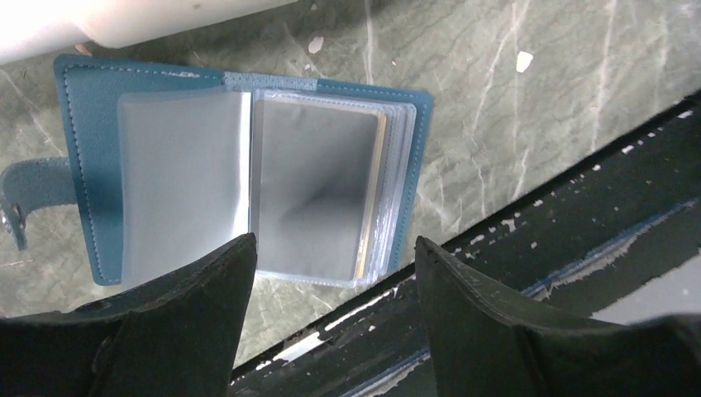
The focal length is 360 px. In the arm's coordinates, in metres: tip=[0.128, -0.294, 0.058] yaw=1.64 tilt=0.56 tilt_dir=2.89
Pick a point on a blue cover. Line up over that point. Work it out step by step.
Blue cover: at (93, 78)
Going straight down, the gripper lands at: (326, 216)
Gap right in the picture ≈ -0.088 m
Gap up in the picture ≈ 0.064 m
Picture right, in the arm's axes = (cos(yaw), sin(yaw)) = (cos(1.64), sin(1.64)) = (-0.069, 0.998)
Picture up, in the arm's axes = (-sin(yaw), cos(yaw)) = (-0.998, -0.069)
Move = gap right × picture right + gap up × picture up = -0.088 × (-0.069, 0.998) + 0.064 × (-0.998, -0.069) = (-0.058, -0.092) m
Goal = tip + move = (0.128, -0.294) + (-0.058, -0.092) = (0.070, -0.386) m
Distance to move = √((-0.058)² + (-0.092)²) = 0.109 m
Lined up before moving (within 0.02 m)? 0.109 ≥ 0.02, so no
